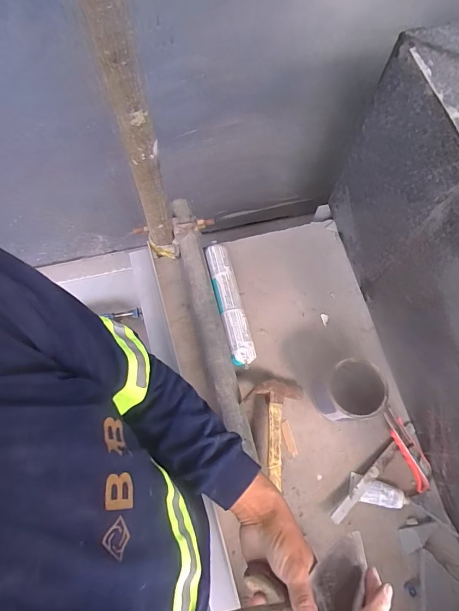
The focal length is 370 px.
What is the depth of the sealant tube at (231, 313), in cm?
80.0
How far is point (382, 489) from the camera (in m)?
0.666
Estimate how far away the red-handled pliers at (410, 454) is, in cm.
69.6
